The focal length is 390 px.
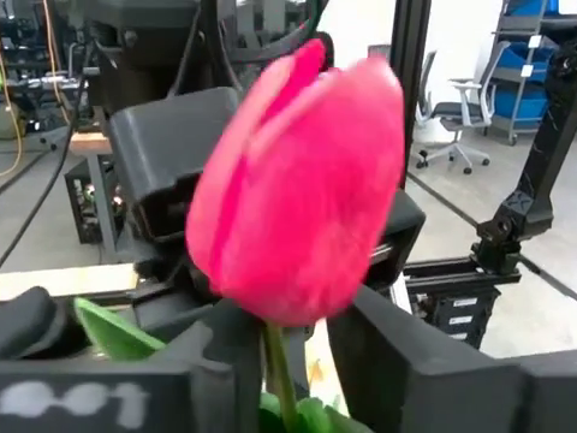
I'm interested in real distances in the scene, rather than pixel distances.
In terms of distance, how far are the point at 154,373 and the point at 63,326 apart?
119 mm

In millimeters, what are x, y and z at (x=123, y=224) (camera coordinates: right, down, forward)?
(-970, 46, 2219)

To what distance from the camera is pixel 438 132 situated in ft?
13.06

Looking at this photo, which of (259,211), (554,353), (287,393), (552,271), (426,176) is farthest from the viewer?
(426,176)

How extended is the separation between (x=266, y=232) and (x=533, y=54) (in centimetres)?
488.5

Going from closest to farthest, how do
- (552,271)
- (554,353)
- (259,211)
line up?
(259,211), (554,353), (552,271)

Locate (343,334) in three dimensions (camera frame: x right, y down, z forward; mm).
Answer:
(13, 27, 91)

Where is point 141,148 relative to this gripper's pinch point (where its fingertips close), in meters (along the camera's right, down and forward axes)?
(-0.047, -0.040, 0.005)

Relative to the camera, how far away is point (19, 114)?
382.7 cm

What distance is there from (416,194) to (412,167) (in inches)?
23.64

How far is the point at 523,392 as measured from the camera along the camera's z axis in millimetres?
39

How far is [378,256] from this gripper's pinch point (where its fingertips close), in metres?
0.09

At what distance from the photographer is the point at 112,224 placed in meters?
2.00

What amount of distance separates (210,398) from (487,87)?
4301 millimetres

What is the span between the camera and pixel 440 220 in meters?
2.86

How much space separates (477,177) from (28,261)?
3.61 metres

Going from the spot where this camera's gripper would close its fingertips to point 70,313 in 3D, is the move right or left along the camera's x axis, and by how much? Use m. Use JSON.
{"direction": "left", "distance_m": 0.083}

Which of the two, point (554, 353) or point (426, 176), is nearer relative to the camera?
point (554, 353)

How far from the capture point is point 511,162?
156.86 inches

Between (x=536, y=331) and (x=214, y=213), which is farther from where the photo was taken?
(x=536, y=331)

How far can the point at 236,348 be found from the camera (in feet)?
0.21

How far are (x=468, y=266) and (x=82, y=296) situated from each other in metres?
0.72

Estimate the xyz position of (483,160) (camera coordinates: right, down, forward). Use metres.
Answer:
(1.847, -0.530, 3.809)

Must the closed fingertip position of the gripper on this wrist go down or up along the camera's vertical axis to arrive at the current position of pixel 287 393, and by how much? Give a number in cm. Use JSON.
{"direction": "down", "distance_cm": 2.1}

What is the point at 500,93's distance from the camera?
4303 millimetres

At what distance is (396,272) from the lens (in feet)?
0.66
